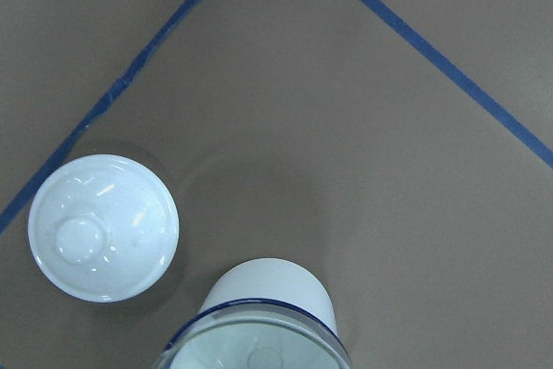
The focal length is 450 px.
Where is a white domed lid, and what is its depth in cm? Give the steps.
Pixel: (104, 226)
Edge pixels: (28, 227), (178, 227)
Apparent span = 178 − 28 = 150 px
Real span ≈ 10.1 cm
Depth = focal length × real span / apparent span = 450 × 10.1 / 150 = 30.3 cm
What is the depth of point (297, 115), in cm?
33.0
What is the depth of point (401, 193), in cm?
33.2
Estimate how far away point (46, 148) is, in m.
0.329
